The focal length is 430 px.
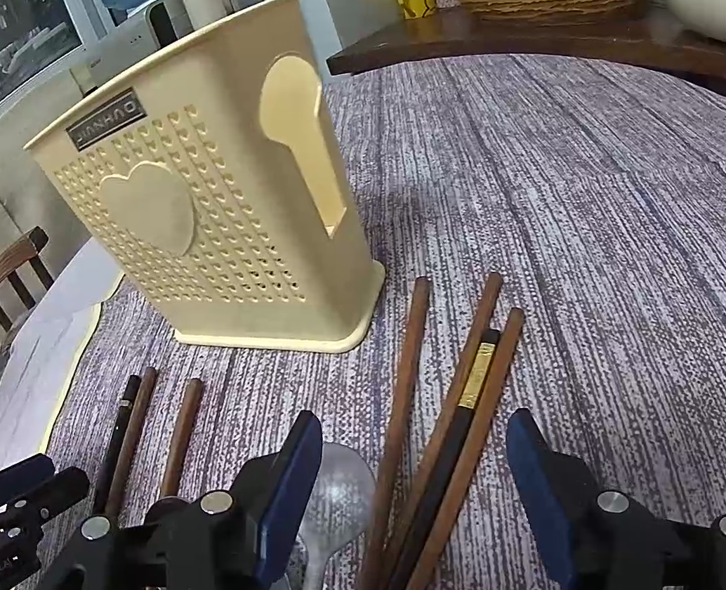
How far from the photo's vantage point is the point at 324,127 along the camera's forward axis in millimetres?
175

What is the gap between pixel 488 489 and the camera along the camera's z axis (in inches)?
5.53

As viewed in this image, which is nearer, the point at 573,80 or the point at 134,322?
the point at 134,322

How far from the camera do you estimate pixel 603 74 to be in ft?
1.191

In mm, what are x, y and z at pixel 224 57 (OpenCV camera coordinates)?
(-44, -72, 113)

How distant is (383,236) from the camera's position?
263 mm

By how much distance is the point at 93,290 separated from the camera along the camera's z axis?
1.172 ft

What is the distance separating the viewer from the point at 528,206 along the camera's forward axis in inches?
9.43

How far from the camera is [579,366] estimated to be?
0.161m

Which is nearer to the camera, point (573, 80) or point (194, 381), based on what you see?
point (194, 381)

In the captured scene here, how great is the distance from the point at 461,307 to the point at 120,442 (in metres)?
0.205

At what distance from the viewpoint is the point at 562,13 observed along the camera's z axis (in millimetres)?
512

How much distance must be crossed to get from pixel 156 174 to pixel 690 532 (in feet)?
0.645

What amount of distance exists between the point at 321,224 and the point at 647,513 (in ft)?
0.497

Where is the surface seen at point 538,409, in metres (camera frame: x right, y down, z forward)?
(0.068, 0.045, 0.155)

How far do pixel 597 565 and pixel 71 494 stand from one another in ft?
0.771

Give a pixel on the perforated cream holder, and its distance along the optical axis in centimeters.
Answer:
(215, 221), 16.4 centimeters

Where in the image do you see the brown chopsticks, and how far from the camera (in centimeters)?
[405,418], 17.1 centimeters
